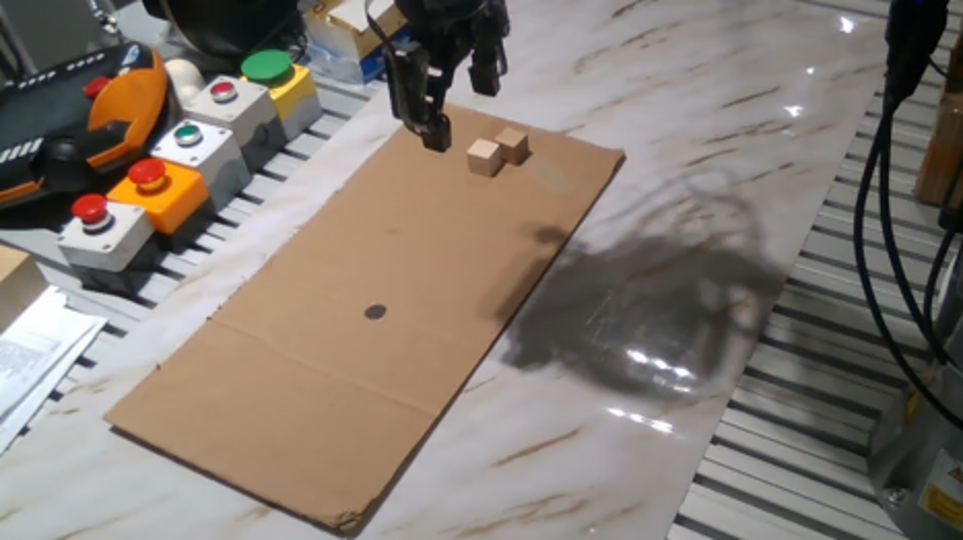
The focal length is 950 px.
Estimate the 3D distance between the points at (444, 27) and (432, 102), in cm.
5.9
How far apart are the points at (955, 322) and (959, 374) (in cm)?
4.0
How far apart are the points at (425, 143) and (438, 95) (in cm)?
4.7
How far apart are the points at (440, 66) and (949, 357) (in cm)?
45.9
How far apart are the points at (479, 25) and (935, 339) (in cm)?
44.3
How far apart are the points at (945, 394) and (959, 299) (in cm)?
7.2
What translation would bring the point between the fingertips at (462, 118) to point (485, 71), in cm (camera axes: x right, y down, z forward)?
1.9, -4.4, 0.7
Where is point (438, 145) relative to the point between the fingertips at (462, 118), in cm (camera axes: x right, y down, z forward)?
-1.7, 3.0, -3.5
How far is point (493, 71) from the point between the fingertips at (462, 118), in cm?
5.1
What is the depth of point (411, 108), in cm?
75.8
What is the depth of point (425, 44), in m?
0.75
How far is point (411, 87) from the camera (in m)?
0.74
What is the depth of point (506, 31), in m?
0.84
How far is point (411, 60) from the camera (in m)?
0.73
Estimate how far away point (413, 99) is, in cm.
75.2
